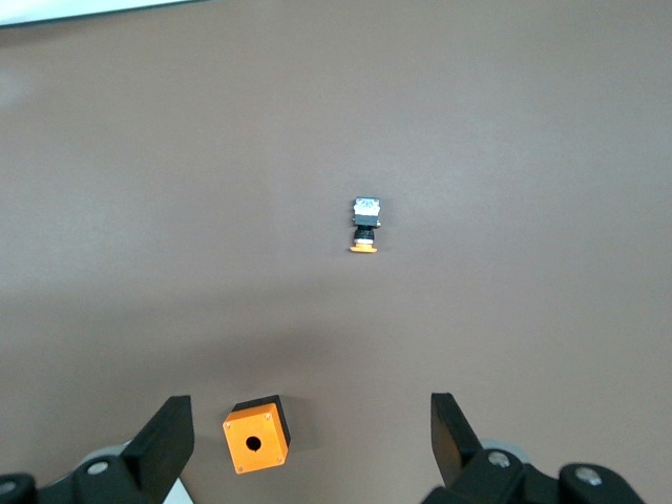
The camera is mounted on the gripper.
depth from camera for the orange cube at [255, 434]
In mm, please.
568mm or so.
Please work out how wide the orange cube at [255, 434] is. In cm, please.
I'd say 8.5cm.
